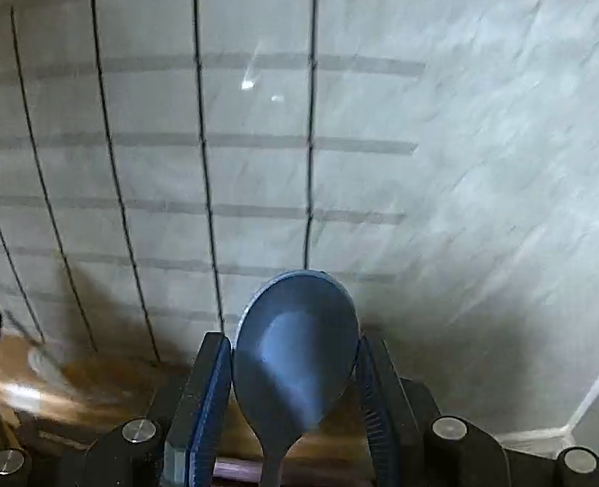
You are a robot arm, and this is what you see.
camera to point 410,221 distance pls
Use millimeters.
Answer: 178 millimetres.
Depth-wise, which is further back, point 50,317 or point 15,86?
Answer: Point 50,317.
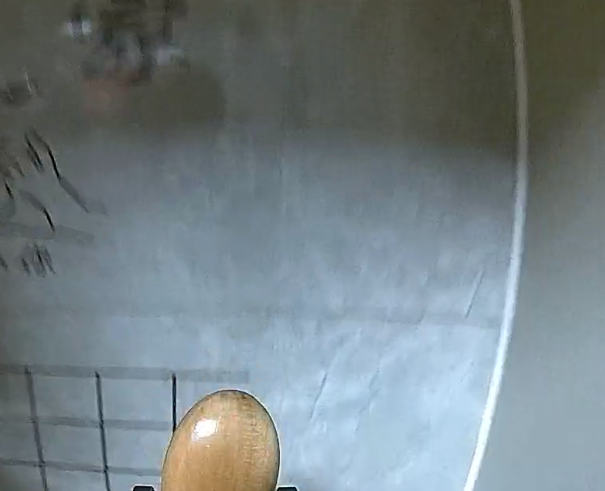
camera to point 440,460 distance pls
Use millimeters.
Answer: 266 millimetres.
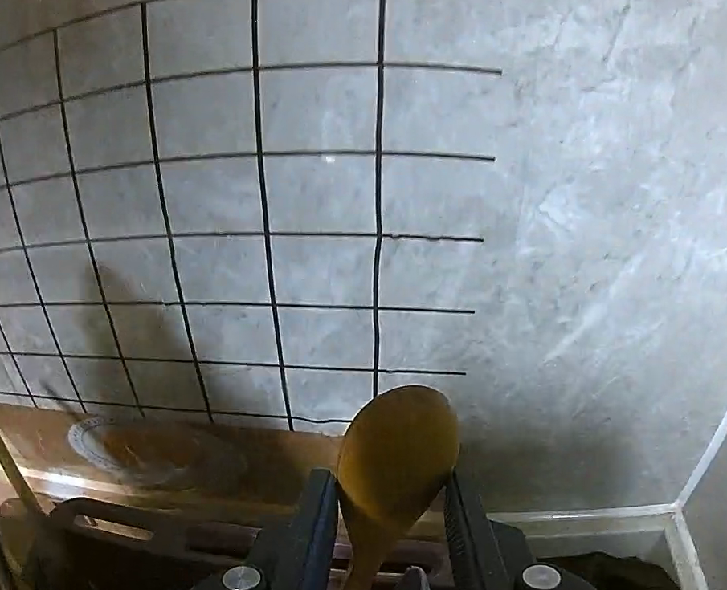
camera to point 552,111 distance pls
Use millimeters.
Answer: 149 millimetres.
